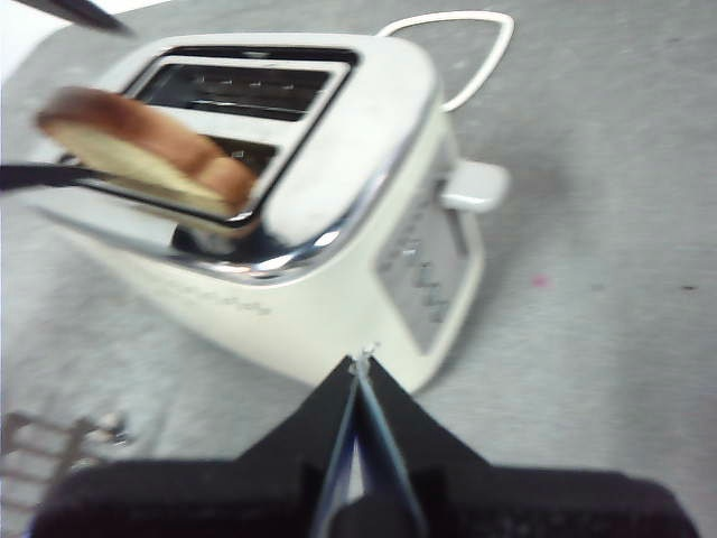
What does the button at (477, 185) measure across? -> Around 3.0 cm, I'd say.
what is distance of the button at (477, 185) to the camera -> Estimated at 25.5 cm.
